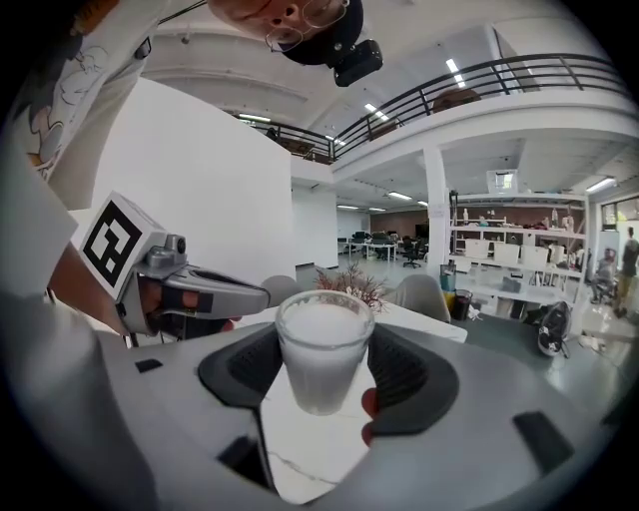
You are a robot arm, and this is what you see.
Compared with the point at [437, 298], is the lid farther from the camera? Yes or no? not found
